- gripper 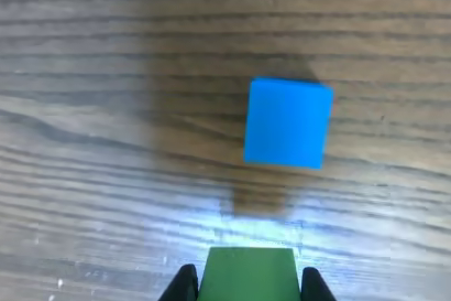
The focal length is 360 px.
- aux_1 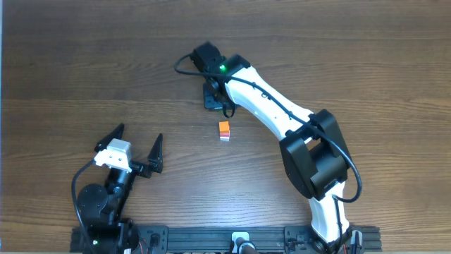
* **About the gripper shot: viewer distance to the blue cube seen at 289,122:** 11.8cm
